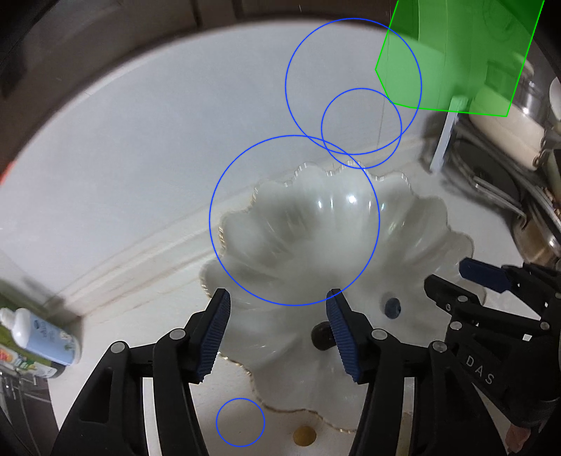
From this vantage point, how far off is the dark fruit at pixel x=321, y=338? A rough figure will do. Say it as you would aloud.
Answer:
one hundred eighty-three millimetres
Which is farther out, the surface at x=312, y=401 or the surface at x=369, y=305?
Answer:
the surface at x=369, y=305
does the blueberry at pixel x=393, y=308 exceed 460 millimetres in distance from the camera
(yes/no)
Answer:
no
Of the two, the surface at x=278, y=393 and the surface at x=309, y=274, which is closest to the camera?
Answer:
the surface at x=278, y=393
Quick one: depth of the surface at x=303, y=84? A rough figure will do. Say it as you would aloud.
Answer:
one hundred eighty-two millimetres
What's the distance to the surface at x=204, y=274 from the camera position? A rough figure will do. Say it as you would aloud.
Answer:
one hundred eighty-two millimetres
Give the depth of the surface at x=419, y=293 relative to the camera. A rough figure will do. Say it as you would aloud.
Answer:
two hundred one millimetres
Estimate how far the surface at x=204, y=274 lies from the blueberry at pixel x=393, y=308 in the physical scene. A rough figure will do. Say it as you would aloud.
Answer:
one hundred eighty-nine millimetres
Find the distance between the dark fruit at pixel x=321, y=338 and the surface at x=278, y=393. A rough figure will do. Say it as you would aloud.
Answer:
sixty-nine millimetres
